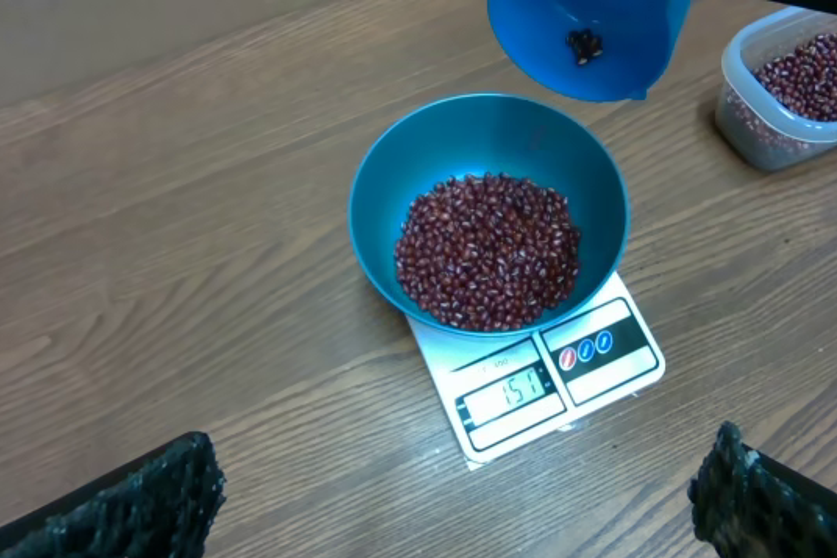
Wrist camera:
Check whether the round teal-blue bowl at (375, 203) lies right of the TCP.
No.
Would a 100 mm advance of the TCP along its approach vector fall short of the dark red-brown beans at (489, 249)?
Yes.
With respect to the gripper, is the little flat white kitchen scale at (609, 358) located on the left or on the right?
Right.
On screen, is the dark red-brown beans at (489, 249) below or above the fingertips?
Above.
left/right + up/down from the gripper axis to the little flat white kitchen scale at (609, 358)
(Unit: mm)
99 mm right, 129 mm down.
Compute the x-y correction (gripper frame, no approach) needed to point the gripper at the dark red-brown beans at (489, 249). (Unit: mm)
15 mm right, 57 mm down.
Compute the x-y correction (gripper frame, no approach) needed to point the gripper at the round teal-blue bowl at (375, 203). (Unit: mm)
60 mm left, 28 mm down.
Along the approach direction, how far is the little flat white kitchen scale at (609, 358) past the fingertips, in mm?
221 mm.
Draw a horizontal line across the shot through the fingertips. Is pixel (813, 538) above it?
No.
